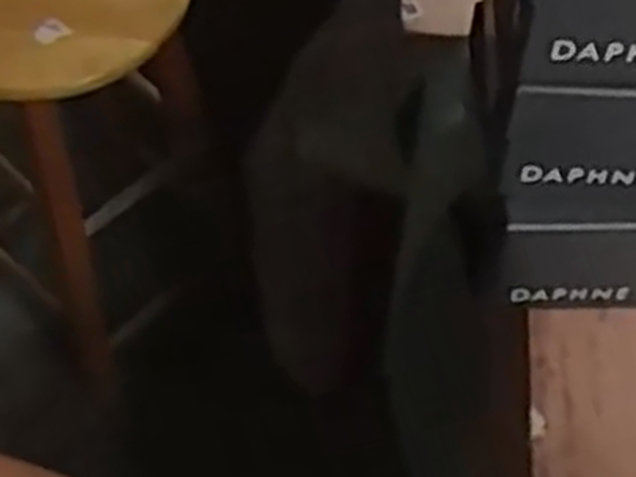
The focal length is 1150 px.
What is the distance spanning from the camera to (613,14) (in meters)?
0.551

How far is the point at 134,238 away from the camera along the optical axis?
135.2 cm

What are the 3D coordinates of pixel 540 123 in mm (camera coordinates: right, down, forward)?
(117, -60, 610)

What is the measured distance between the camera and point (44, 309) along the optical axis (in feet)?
4.494

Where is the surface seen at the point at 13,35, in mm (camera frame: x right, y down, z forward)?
(-274, -182, 1042)

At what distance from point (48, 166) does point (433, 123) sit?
1.716 feet

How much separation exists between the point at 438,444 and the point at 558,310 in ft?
0.852

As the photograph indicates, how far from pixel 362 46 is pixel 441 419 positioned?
1.610 ft

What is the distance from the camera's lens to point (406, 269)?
37.40 inches

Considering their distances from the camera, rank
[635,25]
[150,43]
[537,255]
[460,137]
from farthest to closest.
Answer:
1. [150,43]
2. [460,137]
3. [537,255]
4. [635,25]

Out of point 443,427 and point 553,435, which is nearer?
point 553,435

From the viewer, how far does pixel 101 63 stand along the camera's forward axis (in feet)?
3.396

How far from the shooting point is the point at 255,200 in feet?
4.336

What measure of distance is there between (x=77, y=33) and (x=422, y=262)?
378mm

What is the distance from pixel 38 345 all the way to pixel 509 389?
0.666 meters

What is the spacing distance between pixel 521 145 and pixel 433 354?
354 millimetres

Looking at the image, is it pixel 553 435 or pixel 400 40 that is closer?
pixel 553 435

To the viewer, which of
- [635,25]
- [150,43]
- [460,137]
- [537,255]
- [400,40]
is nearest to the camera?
[635,25]

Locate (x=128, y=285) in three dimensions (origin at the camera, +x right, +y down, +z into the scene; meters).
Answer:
(-0.228, 0.057, 1.383)

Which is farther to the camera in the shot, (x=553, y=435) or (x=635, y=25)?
(x=553, y=435)

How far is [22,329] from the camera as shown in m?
1.376

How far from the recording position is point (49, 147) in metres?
1.242

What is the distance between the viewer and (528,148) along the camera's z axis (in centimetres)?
62.7
